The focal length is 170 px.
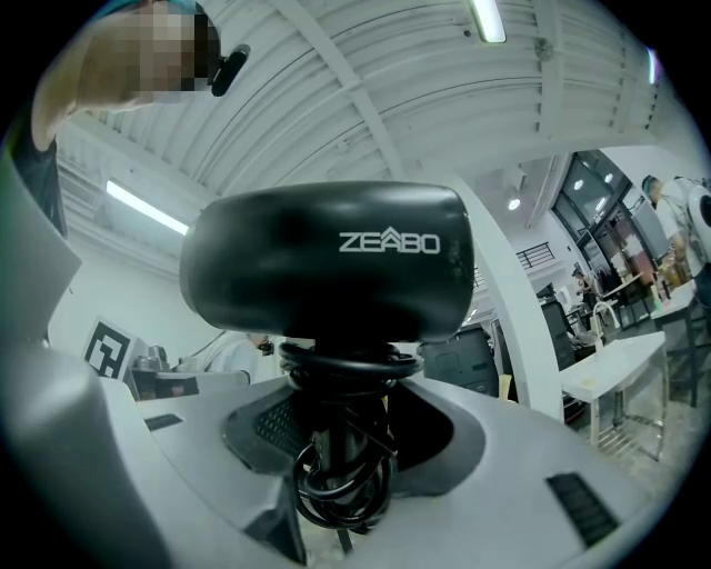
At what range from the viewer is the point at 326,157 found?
1330 mm

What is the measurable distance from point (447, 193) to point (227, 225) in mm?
111

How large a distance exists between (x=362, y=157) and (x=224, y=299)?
1821 mm

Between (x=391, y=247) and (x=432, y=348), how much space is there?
1341mm

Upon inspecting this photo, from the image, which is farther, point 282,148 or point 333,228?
point 282,148

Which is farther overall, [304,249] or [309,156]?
[309,156]

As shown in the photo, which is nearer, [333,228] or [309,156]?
[333,228]

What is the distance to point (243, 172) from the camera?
3.549 ft

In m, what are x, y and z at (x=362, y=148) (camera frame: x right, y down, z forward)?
(0.062, -1.288, 1.292)

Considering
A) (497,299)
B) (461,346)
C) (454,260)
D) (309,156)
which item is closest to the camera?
(454,260)

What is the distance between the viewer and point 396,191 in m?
0.071

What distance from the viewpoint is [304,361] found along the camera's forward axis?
0.231ft

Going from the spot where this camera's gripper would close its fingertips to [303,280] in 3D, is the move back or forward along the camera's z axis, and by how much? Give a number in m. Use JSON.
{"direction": "back", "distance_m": 0.036}

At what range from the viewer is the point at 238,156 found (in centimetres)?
110.2

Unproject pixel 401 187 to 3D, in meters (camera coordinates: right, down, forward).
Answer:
(0.022, -0.048, 0.073)

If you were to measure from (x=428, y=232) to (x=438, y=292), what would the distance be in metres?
0.026

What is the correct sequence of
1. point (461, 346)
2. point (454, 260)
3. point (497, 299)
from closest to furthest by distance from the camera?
point (454, 260) → point (497, 299) → point (461, 346)

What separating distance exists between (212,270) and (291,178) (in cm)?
184.6

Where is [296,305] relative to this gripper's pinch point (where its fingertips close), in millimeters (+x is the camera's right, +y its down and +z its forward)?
(-21, -45, -32)

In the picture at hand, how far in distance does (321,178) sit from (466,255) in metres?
1.858

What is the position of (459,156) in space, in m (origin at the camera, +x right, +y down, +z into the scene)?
(1.007, -1.282, 1.235)

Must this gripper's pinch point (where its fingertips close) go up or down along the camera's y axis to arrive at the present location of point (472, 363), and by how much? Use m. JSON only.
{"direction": "down", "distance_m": 0.496}

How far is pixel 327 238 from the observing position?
0.068 metres

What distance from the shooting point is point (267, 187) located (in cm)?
147.0

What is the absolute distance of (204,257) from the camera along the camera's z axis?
2.80 inches

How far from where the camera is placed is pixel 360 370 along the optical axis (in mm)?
68

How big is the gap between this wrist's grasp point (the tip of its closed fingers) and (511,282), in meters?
1.149
